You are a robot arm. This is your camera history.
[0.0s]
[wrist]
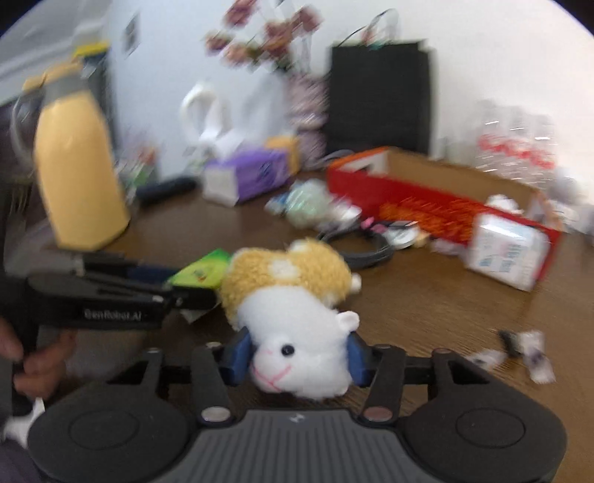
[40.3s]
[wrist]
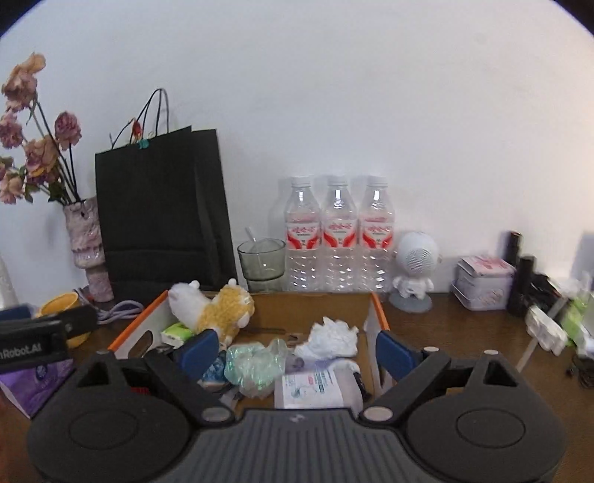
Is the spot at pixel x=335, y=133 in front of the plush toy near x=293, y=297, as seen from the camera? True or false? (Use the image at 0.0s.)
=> false
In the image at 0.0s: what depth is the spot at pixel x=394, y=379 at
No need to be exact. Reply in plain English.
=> I'd say 72 mm.
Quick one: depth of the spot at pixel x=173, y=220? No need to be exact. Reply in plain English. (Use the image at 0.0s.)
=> 430 mm, roughly.
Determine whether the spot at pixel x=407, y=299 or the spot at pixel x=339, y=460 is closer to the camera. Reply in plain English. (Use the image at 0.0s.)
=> Pretty sure it's the spot at pixel x=339, y=460.
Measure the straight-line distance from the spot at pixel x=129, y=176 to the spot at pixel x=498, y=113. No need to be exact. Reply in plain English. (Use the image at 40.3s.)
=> I get 703 mm.
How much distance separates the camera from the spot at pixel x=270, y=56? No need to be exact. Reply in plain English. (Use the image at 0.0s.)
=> I'd estimate 589 mm.
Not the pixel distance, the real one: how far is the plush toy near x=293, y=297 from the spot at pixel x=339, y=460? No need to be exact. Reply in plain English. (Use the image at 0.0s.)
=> Somewhere around 110 mm.
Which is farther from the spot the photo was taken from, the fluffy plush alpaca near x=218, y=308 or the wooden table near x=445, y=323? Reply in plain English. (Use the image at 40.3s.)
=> The farther one is the wooden table.
